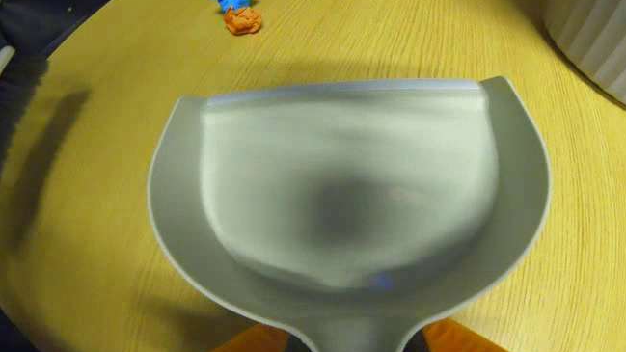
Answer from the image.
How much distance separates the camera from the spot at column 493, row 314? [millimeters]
121 millimeters
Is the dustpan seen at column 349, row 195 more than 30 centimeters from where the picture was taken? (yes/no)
no
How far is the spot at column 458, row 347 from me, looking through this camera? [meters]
0.09 meters
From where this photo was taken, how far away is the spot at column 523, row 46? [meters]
0.20 meters
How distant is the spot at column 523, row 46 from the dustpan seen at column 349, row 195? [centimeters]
22 centimeters
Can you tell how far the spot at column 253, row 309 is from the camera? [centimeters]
12 centimeters
